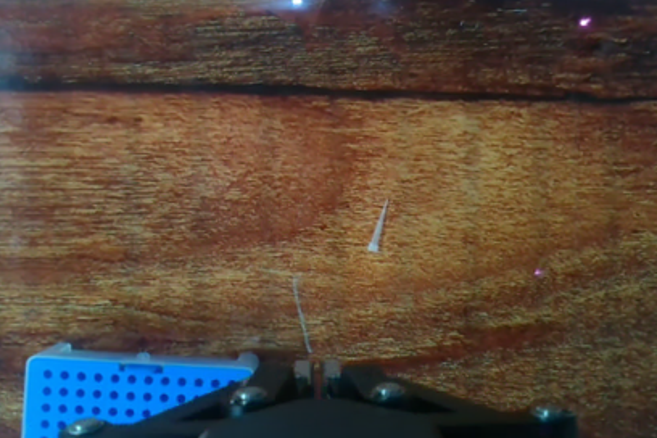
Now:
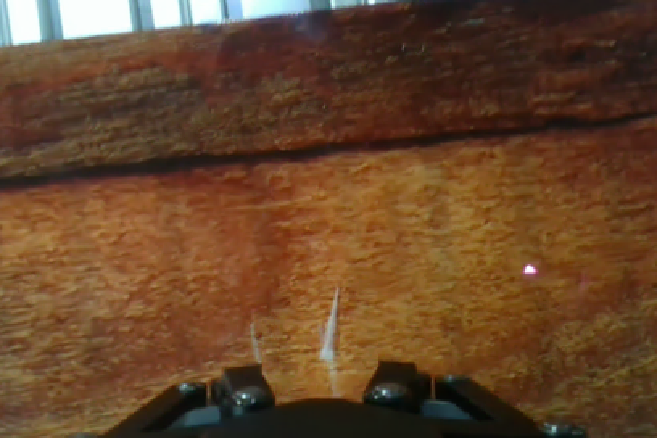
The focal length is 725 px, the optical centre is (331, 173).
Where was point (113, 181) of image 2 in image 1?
[229, 96]
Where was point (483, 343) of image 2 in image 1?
[493, 257]
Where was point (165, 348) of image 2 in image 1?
[251, 226]
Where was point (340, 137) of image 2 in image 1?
[404, 86]
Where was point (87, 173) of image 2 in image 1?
[211, 87]
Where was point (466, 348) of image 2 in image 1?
[479, 259]
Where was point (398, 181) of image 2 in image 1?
[444, 125]
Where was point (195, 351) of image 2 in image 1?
[274, 232]
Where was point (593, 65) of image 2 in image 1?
[606, 54]
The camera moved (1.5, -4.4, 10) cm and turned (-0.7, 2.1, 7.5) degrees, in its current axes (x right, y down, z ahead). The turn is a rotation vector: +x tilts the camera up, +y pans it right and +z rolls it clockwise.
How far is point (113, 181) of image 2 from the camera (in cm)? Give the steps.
In image 1: (229, 96)
Lens distortion: small
Corrected for the turn = (229, 96) rotated by (0.7, -2.1, -7.5) degrees = (192, 102)
Parallax in x = 192 - 113 = 79 px
Pixels from centre = 192 - 331 = -139 px
Depth = (focal length * move right - pixels from centre * move ahead) / parallax = (725 * 1.5 - (-139) * 10) / 79 = (1087.5 - (-1390)) / 79 = 2477.5 / 79 = 31.4 cm
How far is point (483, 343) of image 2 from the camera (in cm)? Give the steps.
In image 1: (493, 257)
Lens distortion: small
Corrected for the turn = (493, 257) rotated by (0.7, -2.1, -7.5) degrees = (474, 228)
Parallax in y = 228 - 343 = -115 px
Pixels from centre = 228 - 173 = 55 px
Depth = (focal length * move down - pixels from centre * move ahead) / parallax = (725 * (-4.4) - 55 * 10) / (-115) = (-3190 - 550) / (-115) = -3740 / (-115) = 32.5 cm
